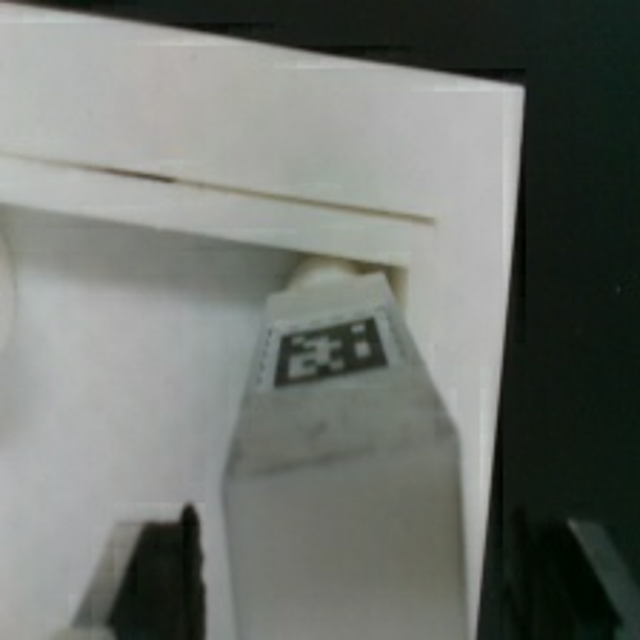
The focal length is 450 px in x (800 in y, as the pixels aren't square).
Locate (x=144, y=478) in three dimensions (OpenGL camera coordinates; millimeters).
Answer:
(-61, -31, -153)

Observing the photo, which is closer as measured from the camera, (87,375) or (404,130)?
(404,130)

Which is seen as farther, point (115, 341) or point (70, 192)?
point (115, 341)

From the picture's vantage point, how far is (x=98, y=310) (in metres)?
0.146

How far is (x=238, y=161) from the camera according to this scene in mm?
116

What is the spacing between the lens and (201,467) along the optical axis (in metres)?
0.153

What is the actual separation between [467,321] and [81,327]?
0.119 meters

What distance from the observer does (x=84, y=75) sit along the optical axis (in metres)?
0.112

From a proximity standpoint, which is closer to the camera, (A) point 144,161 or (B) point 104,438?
(A) point 144,161

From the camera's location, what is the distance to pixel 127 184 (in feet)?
0.381

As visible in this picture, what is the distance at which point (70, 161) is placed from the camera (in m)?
0.115

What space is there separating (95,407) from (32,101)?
60 mm

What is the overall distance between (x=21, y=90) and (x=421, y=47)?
0.110m

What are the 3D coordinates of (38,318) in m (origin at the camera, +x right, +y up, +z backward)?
(-0.092, -0.001, -0.145)

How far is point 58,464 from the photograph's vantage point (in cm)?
15.1

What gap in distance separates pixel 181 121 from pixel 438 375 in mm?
78

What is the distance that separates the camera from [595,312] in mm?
152

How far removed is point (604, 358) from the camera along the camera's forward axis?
15.5 cm

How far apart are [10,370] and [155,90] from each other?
8.0 cm

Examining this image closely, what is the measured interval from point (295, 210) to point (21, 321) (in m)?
0.095

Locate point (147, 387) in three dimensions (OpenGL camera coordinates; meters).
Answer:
(-0.059, -0.013, -0.149)
